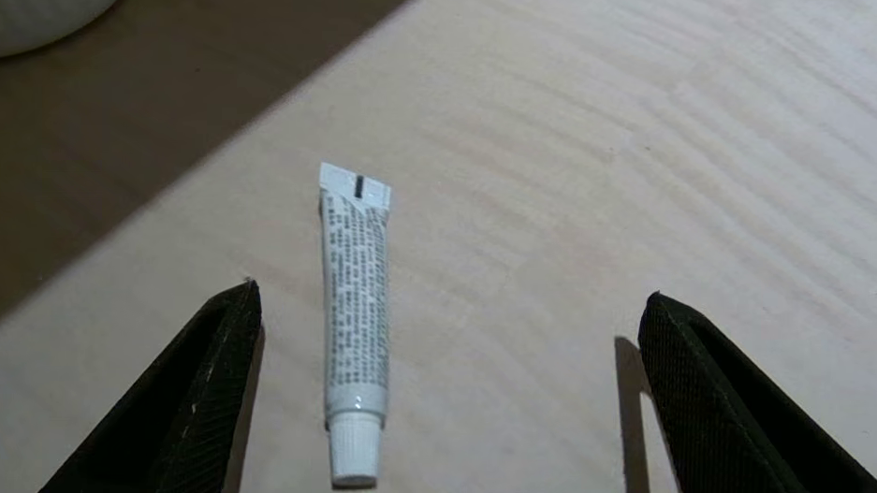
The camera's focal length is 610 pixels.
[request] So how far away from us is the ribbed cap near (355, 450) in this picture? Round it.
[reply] 12cm
